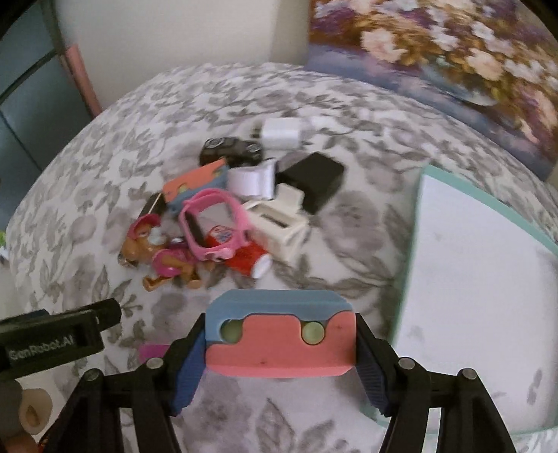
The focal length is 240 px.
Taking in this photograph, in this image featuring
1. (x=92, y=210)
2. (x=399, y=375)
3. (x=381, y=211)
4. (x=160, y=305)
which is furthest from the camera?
(x=92, y=210)

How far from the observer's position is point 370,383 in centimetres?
7.0

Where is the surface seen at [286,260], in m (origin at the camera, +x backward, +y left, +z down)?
(-0.183, -0.006, 0.026)

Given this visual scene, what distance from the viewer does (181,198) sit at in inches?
8.21

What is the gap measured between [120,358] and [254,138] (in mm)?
273

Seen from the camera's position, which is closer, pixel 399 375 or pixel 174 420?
pixel 399 375

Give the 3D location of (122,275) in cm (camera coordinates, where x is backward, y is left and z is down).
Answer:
(-18.7, 15.3, 4.3)

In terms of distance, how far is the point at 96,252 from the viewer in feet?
0.669

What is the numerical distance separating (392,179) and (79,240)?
1.249ft

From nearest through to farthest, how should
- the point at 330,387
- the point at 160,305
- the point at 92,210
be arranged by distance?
the point at 330,387 → the point at 160,305 → the point at 92,210

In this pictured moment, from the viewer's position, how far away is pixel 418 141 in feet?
0.885

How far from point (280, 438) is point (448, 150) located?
386 mm

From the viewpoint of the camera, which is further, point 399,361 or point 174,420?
point 174,420

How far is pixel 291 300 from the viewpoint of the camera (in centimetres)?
9.9

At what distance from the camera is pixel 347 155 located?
0.253m

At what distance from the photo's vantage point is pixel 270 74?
0.420 meters

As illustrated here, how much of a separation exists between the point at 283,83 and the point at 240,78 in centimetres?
10.4

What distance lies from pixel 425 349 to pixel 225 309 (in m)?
0.151

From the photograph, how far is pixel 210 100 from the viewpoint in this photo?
0.368 metres

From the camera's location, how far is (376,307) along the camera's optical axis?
0.524 feet

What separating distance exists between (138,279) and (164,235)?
53 millimetres

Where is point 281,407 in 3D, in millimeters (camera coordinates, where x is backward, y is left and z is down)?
(-124, -2, 121)
